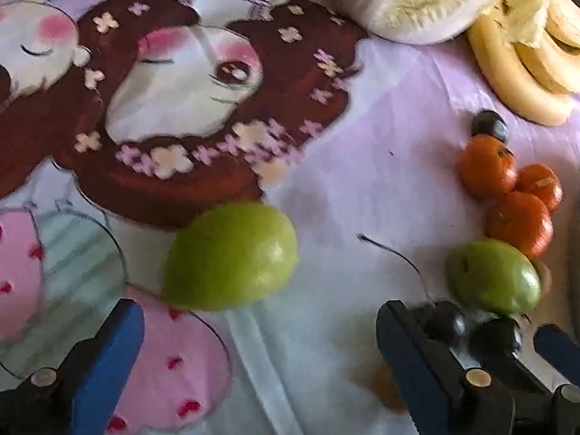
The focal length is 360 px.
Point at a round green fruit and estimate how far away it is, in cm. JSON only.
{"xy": [230, 256], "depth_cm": 11.9}
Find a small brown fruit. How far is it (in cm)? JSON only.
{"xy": [383, 385], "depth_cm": 13.7}
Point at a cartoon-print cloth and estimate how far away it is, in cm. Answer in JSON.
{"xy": [24, 100], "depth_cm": 15.2}
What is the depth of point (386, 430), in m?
0.129
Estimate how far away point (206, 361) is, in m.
0.130
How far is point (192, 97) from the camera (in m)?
0.173
